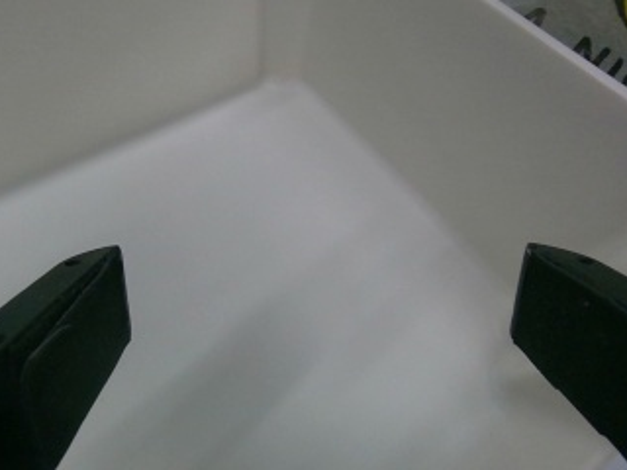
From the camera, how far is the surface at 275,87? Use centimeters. 20.9 centimeters
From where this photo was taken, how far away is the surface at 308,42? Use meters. 0.194 meters
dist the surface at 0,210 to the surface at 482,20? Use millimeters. 184 millimeters
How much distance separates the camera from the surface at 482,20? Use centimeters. 12.9 centimeters
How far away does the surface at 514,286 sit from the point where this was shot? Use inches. 6.4 inches
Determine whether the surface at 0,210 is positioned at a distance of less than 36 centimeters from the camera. Yes
